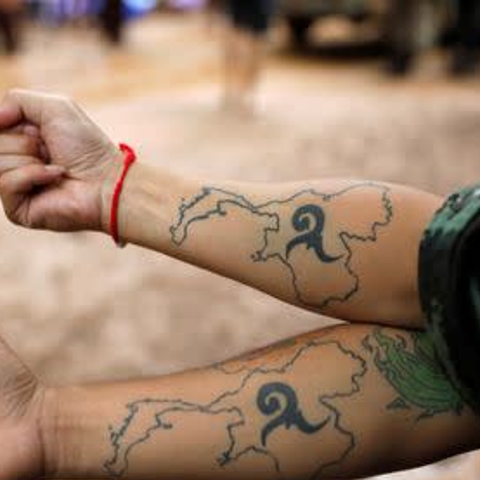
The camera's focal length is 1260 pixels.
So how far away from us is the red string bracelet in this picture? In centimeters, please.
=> 74.1
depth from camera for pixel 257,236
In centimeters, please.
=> 71.6
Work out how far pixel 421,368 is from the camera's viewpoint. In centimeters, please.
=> 67.7
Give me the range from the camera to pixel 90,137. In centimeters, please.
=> 75.8
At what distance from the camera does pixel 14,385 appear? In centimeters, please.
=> 68.9
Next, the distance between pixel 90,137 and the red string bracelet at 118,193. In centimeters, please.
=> 4.3
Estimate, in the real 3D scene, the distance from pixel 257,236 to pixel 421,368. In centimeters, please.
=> 12.0
